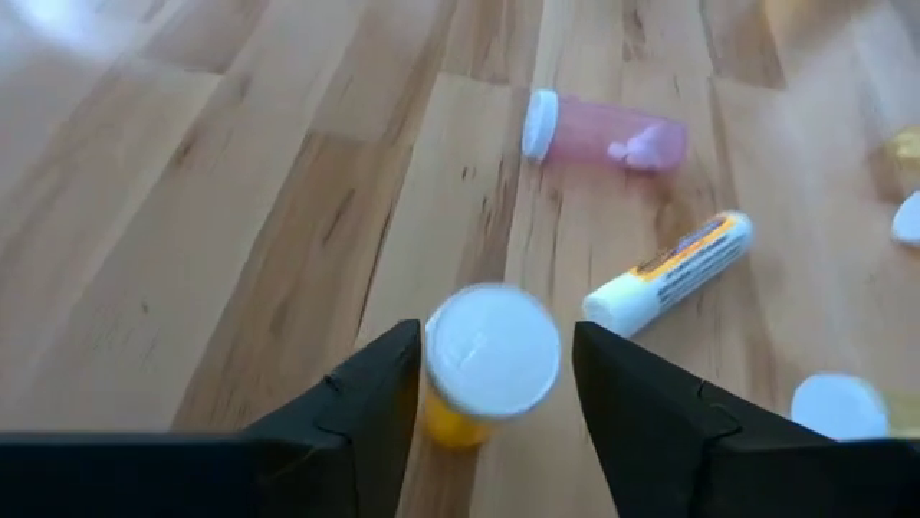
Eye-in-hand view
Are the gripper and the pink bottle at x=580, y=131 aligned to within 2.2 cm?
no
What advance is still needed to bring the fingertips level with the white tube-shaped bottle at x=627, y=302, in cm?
About 4.0 cm.
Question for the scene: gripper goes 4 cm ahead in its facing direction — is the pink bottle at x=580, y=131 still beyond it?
yes
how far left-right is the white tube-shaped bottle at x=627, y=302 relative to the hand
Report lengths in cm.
It's 4.3 cm to the right.
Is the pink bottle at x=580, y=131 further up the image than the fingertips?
Yes.
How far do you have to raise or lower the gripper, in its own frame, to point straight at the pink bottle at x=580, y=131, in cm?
You'd move 4.1 cm up.
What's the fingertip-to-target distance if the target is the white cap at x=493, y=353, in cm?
I estimate 2.2 cm.
